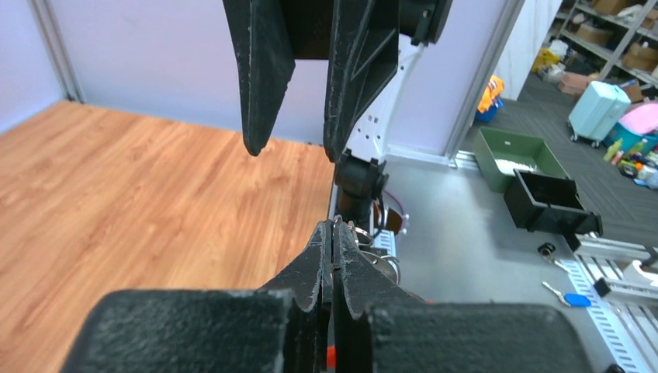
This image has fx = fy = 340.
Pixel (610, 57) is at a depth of 394.9 cm.
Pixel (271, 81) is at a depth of 17.5 cm.
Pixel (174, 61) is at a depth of 81.9 cm.
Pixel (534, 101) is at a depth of 381.8 cm.
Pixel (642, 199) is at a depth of 249.6 cm.
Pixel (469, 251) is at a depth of 64.2 cm.
